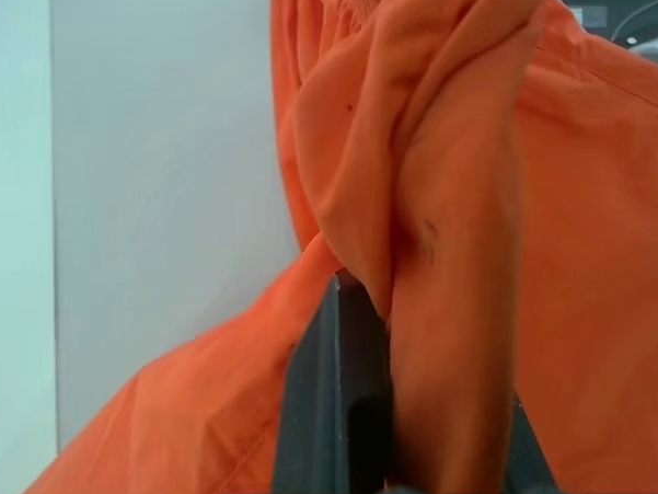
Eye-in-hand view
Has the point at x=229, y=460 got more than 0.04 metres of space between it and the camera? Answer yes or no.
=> yes
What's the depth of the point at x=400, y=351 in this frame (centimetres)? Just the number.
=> 6
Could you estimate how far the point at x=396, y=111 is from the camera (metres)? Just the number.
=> 0.07
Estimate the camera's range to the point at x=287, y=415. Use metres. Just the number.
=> 0.06
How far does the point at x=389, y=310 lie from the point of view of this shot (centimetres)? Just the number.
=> 7
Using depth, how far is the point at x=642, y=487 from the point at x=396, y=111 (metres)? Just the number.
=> 0.18
